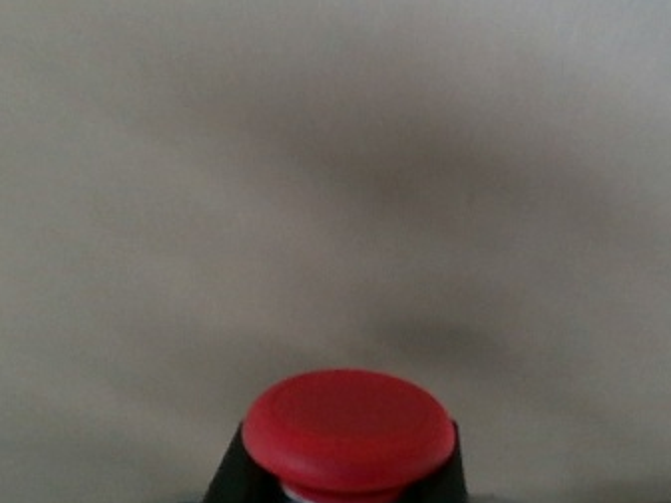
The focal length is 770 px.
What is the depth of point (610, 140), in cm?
21.7
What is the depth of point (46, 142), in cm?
22.9
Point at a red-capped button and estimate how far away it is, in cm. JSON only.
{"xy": [347, 436], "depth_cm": 13.3}
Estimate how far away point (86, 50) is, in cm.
22.1
